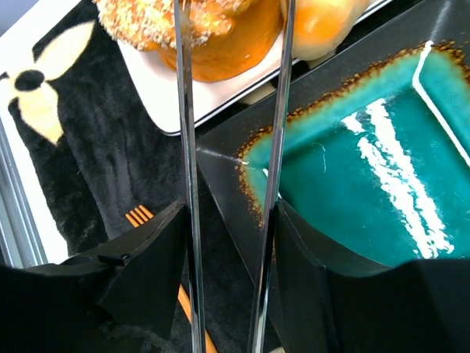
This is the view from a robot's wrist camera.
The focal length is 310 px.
(1) If this photo were turned upside down, would the bread at (236, 18) show up to the right or left of the thin orange fork at (139, 214)?
Options: right | left
Solution: left
(2) From the camera's view, which of the two is not the leftmost: the thin orange fork at (139, 214) or the bread at (236, 18)?
Options: the thin orange fork | the bread
Solution: the bread
(3) If someone looks at a mirrored copy of this photo, which side, left or right, should they search for the plain white rectangular plate at (155, 80)?
Options: right | left
Solution: right
(4) Would the NumPy slice img[:, img.shape[1] // 2:] include the part of the plain white rectangular plate at (155, 80)?
Options: no | yes
Solution: no
